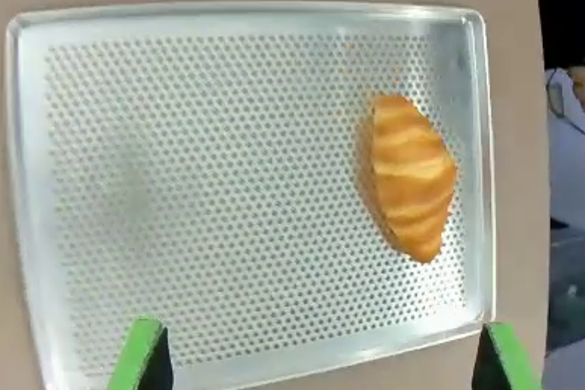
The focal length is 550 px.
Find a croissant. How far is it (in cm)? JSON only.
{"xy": [413, 165], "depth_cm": 42.1}
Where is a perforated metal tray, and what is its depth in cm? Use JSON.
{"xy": [185, 142], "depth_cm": 40.4}
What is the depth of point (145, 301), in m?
0.400
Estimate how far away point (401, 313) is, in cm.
47.8
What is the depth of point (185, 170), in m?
0.405
